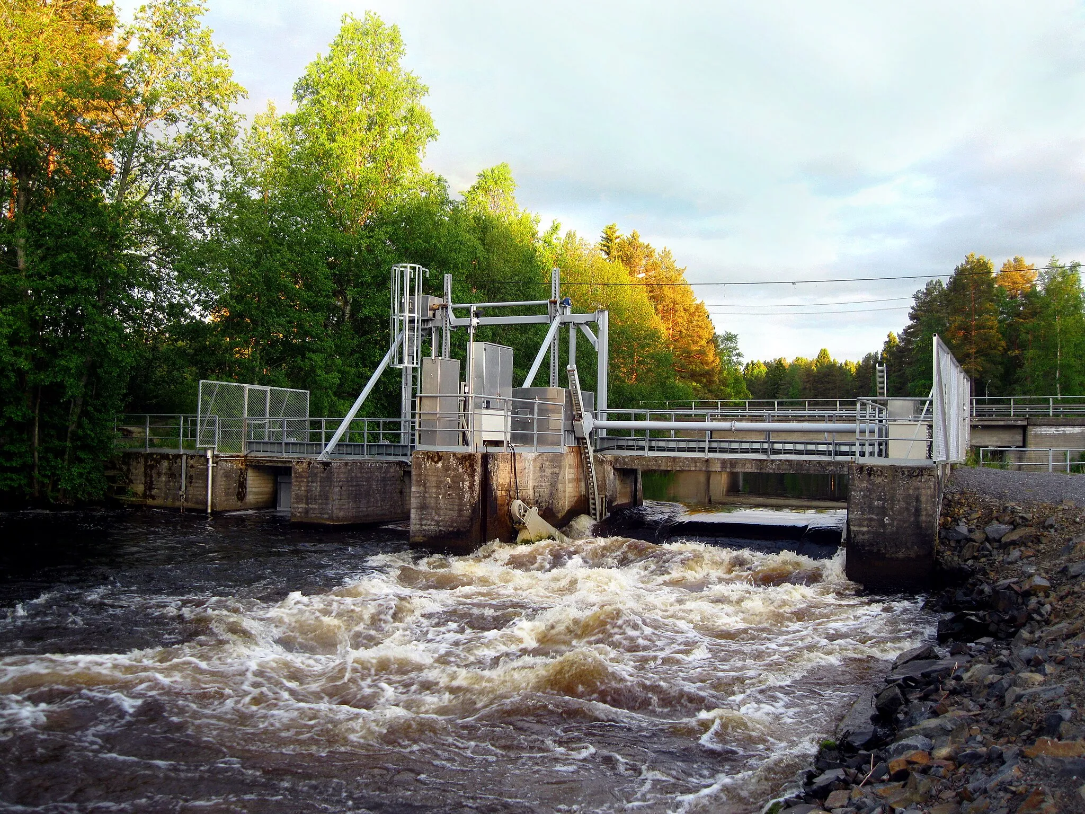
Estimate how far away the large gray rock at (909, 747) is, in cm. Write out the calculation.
Endpoints: (886, 751), (932, 741)
Real size: about 31.9 cm
Size in pixels = sqrt((932 - 886)^2 + (751 - 741)^2) = 47 px
Focal length: about 810 px
Depth = focal length * real size / size in pixels = 810 * 31.9 / 47 = 549.8 cm
